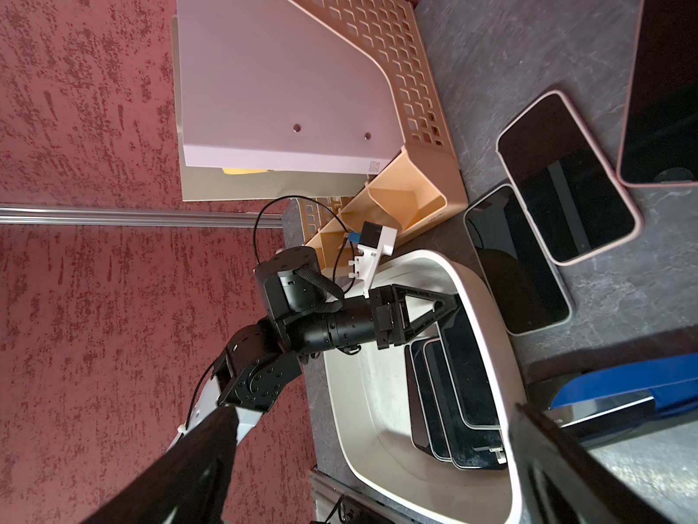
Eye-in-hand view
Operator: Tell me whether the jaws would still fall short of the pink-cased phone at (632, 235) once pushed 400 millimeters along their axis.
Robot: no
Operator: Horizontal alignment with the pink-cased phone at (632, 235) requires moving which way, left or right?
Robot: right
